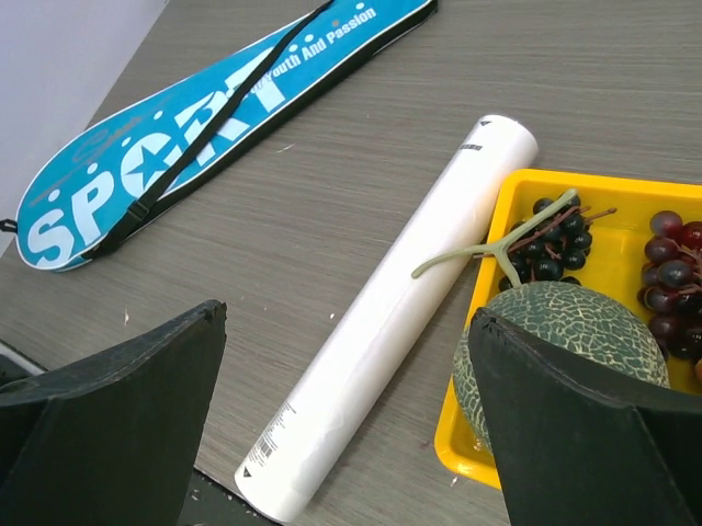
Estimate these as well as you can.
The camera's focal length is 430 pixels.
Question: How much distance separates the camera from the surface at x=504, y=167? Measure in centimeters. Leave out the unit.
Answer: 37.4

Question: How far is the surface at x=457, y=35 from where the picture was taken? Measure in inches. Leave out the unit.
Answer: 20.8

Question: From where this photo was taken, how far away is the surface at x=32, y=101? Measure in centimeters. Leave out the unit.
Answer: 72.2

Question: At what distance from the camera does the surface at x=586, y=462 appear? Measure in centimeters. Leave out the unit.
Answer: 7.4

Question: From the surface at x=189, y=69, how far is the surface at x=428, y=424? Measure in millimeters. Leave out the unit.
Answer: 650

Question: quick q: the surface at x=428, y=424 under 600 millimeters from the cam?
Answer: yep

